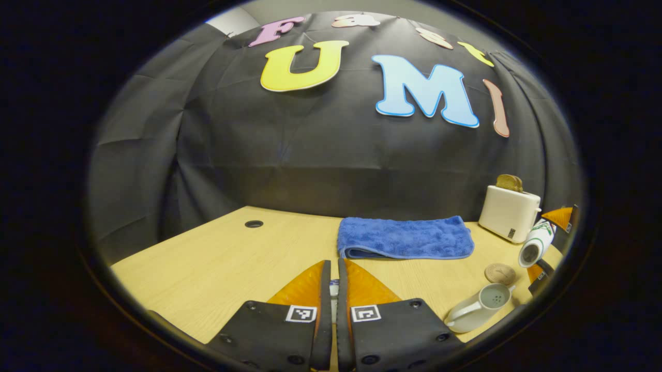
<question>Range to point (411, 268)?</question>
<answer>11.5 in</answer>
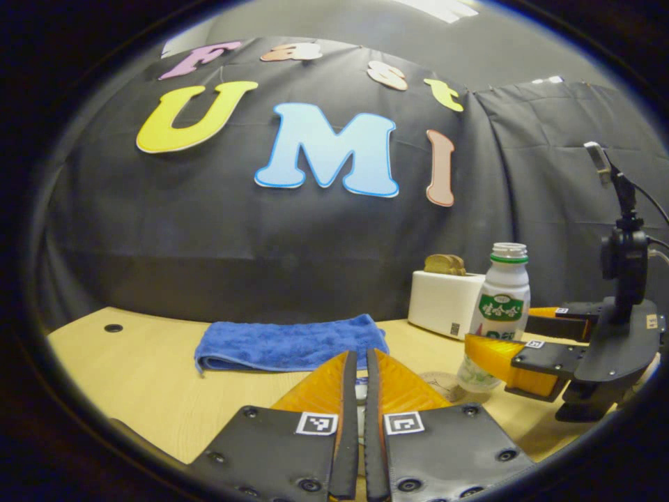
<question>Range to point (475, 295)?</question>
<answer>16.1 in</answer>
